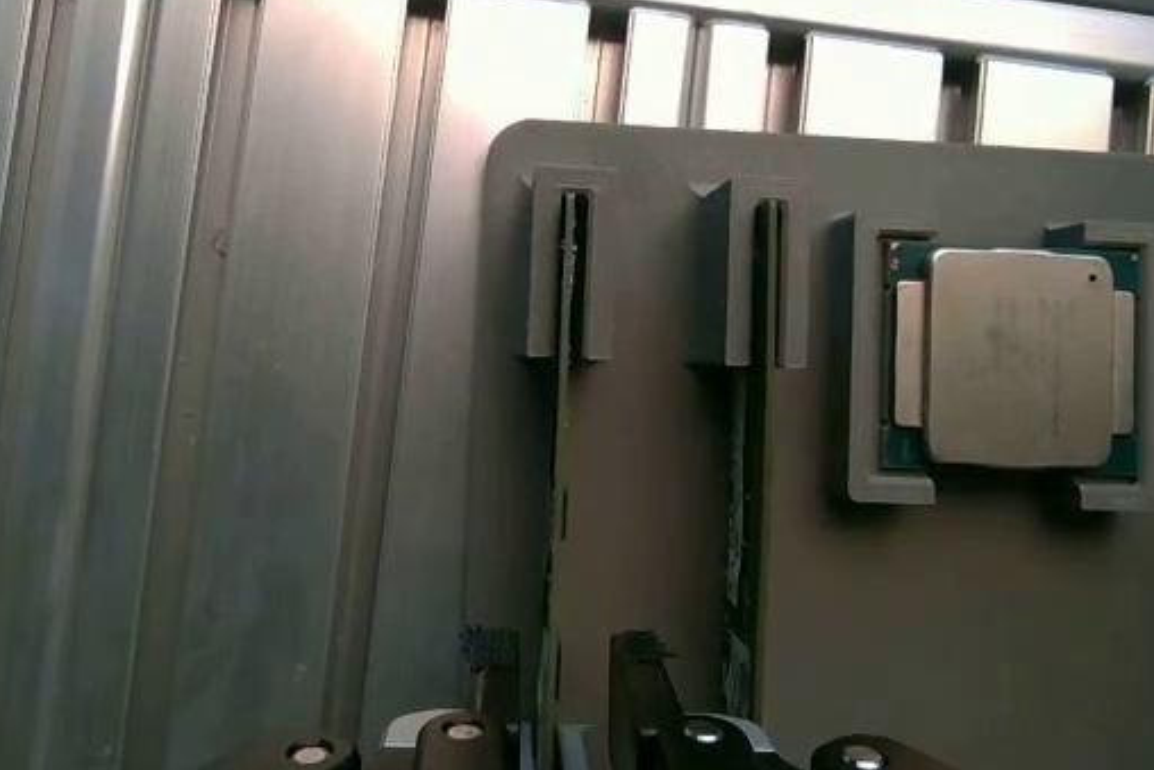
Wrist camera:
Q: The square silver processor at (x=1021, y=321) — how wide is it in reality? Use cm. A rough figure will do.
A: Approximately 4cm.
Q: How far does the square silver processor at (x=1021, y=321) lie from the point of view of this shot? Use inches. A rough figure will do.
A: Approximately 7in.
